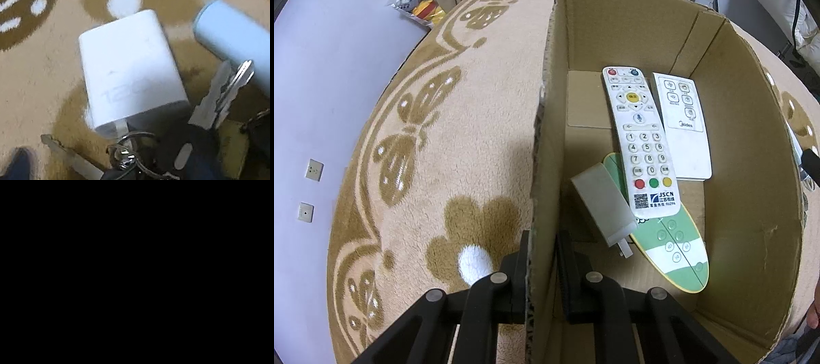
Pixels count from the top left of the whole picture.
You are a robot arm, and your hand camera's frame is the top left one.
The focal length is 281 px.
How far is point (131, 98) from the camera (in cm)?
14.1
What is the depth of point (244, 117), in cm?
14.0
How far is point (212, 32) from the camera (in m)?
0.147
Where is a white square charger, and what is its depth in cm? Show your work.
Position in the image: (131, 72)
Opposite edges: (86, 89), (174, 57)
Span in pixels = sqrt((174 - 86)^2 + (89 - 57)^2) = 94 px
Actual span: about 5.1 cm
Depth = focal length * actual span / span in pixels = 281 * 5.1 / 94 = 15.2 cm
